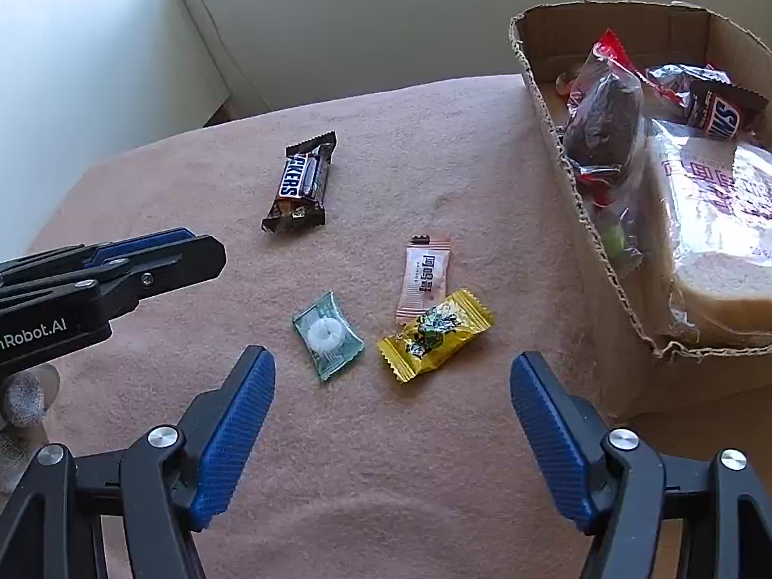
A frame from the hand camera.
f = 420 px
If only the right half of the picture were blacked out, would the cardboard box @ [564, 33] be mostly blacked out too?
yes

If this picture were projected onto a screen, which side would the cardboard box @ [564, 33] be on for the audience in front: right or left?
right

